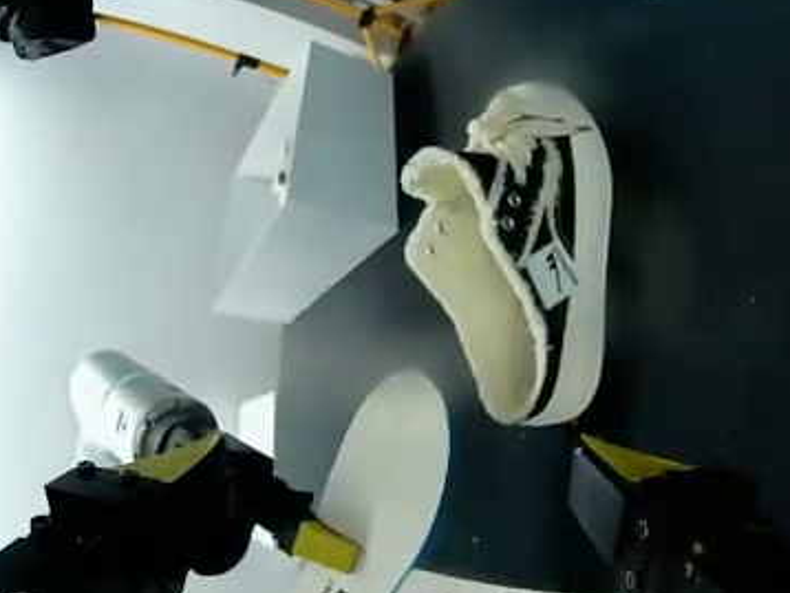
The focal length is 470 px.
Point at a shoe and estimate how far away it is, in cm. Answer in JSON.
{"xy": [506, 245], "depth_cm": 25.7}
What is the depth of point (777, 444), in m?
0.17
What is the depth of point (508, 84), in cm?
42.7
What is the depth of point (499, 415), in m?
0.29
